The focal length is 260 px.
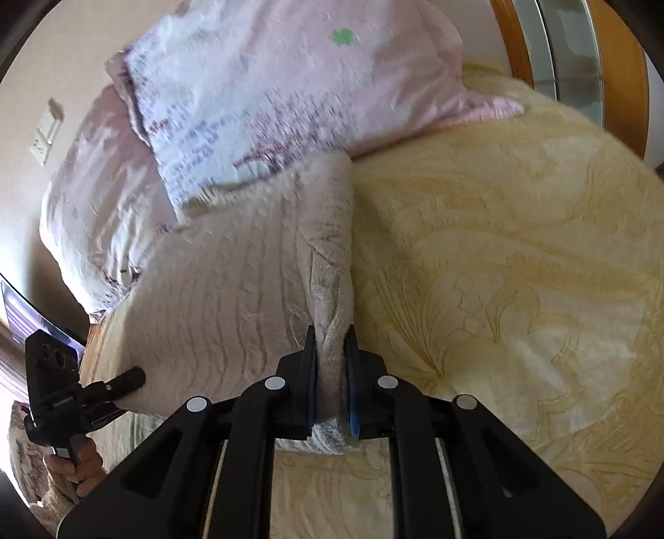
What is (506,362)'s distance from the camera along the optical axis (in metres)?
0.10

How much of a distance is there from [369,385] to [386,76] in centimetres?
25.0

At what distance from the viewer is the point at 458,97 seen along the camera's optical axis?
211 mm

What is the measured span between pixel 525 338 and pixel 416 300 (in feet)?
0.22

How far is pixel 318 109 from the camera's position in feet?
0.69

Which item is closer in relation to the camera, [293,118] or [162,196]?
[293,118]

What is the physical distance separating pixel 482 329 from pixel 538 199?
11.0 centimetres

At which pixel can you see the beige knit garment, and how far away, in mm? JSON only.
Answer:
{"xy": [216, 282], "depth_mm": 172}

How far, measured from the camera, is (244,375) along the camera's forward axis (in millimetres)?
136

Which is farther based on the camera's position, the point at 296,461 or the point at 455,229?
the point at 455,229

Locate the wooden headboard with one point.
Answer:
[623,62]

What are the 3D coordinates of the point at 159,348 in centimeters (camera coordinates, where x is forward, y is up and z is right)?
(17.6, -6.8, -14.7)

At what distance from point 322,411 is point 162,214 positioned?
1.256 ft

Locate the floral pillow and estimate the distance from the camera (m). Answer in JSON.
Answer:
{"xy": [270, 95], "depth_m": 0.204}

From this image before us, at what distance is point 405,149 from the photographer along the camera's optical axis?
9.18 inches

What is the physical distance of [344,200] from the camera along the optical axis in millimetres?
172

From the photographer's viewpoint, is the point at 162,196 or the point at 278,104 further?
the point at 162,196

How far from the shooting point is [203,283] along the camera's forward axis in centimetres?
17.5

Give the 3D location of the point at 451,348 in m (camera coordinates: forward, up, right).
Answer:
(0.115, -0.040, 0.061)

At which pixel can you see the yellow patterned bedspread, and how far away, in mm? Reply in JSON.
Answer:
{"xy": [519, 270], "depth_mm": 118}

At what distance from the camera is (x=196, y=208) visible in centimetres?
28.6
